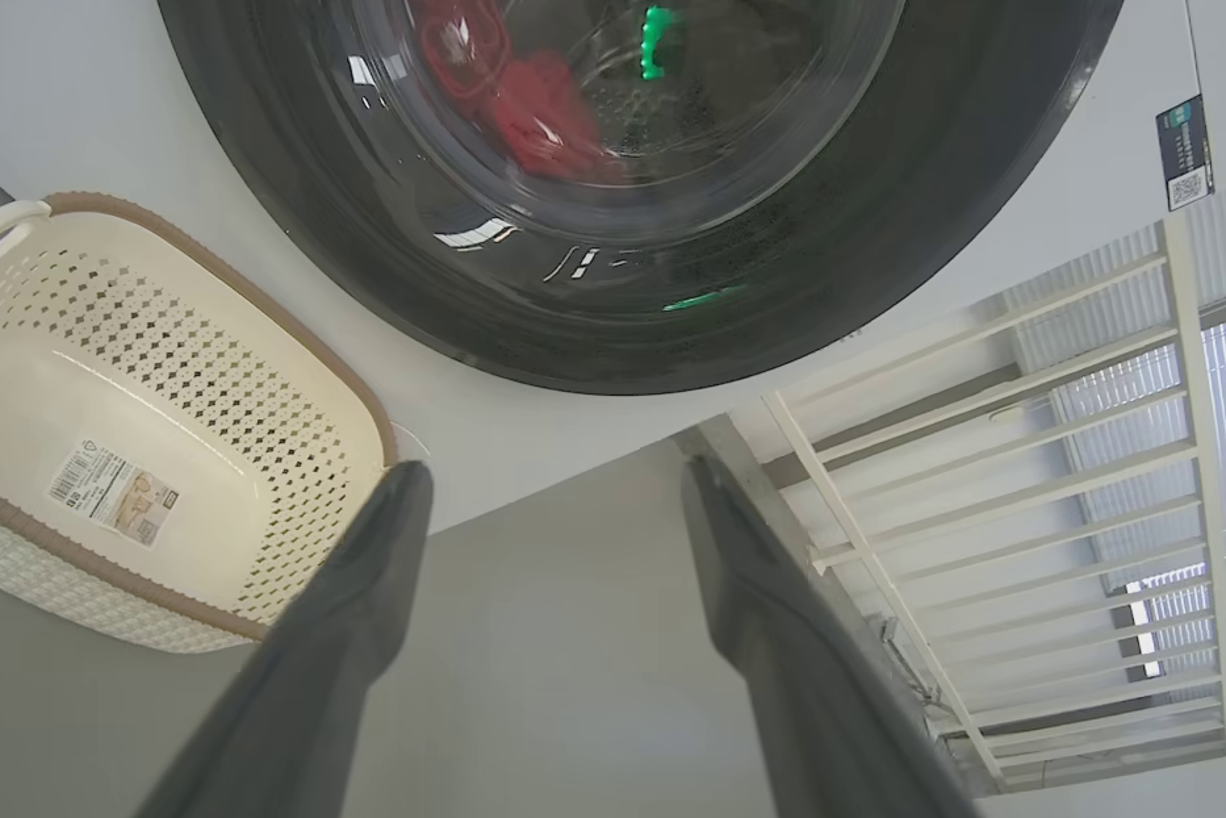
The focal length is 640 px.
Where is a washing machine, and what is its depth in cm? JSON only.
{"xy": [628, 140], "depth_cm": 46.2}
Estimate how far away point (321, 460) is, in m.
0.558
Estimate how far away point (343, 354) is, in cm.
52.6
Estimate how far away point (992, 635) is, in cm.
198.1
